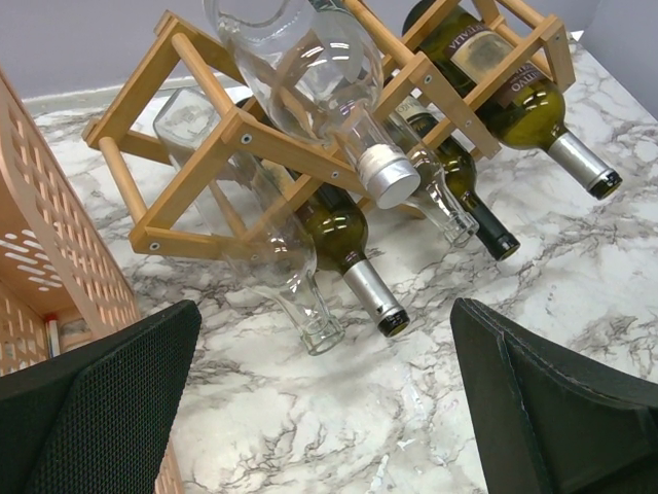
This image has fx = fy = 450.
Operator: Would pulling the wine rack at pixel (183, 45) to the right bring it closer to the centre of the photo?
Robot: Yes
Operator: Which way, right or left, should a helper shove the dark bottle at pixel (522, 113), as seen by the camera, so the gap between it and the gripper grows?
Robot: Right
Operator: Is the dark bottle at pixel (522, 113) lost if only the right half of the frame is kept?
Robot: No
